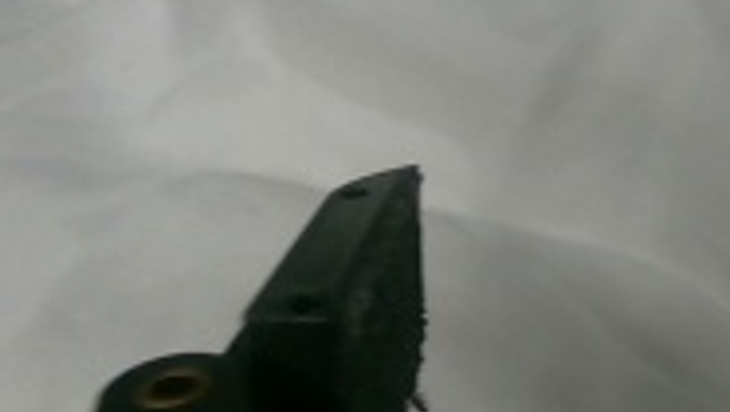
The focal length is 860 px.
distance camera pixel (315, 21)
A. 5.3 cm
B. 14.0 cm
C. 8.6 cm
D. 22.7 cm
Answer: D.
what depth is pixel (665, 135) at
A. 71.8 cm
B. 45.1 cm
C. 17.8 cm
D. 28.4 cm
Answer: C.
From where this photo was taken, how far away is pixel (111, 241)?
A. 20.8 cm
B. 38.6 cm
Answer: A.
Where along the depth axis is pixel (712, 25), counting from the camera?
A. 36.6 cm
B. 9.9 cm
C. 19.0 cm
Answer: C.
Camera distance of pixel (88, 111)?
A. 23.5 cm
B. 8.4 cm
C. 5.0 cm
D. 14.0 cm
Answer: A.
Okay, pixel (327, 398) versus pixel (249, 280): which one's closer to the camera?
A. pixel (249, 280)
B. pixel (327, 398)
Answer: B.
